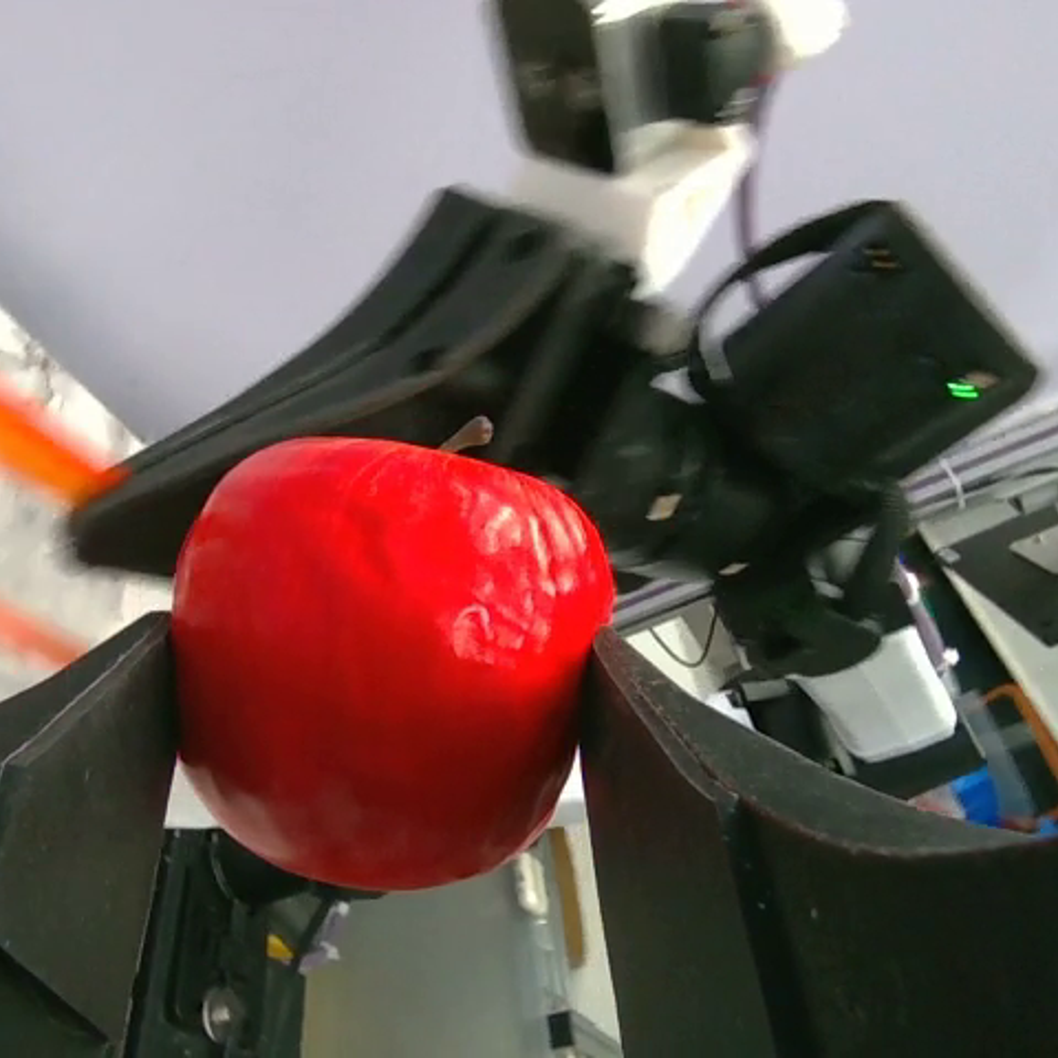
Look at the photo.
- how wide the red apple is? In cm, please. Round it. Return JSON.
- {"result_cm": 6}
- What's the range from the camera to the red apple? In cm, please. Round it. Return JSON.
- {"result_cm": 12}
